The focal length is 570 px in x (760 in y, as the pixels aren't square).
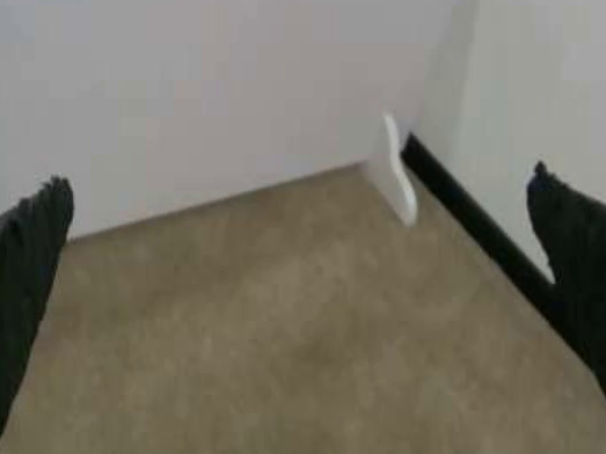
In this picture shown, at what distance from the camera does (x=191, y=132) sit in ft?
2.849

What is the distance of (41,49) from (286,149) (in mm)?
474

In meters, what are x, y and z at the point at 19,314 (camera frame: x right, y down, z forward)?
(-0.050, 0.012, 0.097)

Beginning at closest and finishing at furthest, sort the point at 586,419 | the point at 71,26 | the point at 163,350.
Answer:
the point at 71,26, the point at 163,350, the point at 586,419

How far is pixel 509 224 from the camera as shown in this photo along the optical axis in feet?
3.744

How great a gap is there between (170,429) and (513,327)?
0.658 m

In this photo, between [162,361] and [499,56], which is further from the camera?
[499,56]

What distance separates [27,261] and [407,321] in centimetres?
93.4

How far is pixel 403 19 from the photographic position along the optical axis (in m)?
1.030

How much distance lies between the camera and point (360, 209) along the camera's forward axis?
3.736 feet

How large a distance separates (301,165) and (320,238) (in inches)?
4.46

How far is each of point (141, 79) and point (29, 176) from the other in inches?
7.04

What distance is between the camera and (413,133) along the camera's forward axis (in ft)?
4.151

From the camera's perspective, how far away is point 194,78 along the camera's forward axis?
2.667ft

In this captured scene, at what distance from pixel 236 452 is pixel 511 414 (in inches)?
18.51

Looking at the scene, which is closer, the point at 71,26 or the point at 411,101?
the point at 71,26

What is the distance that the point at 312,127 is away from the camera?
1.040m

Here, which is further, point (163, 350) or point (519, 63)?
point (519, 63)

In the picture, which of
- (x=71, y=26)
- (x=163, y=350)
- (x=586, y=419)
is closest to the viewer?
(x=71, y=26)

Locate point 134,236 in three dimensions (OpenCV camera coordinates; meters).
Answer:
(-0.274, 0.011, 0.907)

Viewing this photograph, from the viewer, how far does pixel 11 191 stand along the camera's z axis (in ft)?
2.382

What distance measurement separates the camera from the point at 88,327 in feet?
2.579

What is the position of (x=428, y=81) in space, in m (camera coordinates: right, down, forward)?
(0.257, -0.228, 1.189)
